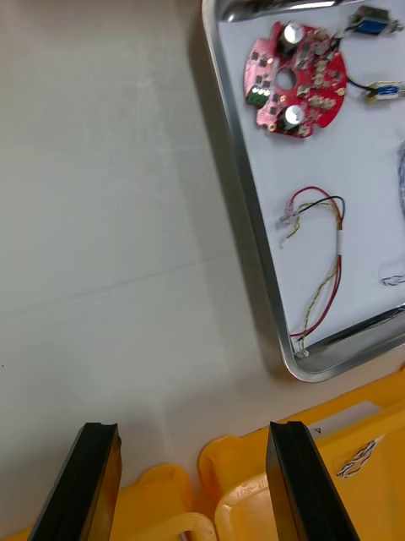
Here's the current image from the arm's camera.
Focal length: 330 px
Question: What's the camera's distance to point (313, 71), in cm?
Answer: ~28 cm

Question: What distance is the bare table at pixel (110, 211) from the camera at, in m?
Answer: ~0.26 m

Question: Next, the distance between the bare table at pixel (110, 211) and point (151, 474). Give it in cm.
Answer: ~23 cm

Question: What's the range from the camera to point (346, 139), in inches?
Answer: ~12 in

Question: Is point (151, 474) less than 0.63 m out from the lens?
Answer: yes

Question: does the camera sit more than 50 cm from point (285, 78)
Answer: no

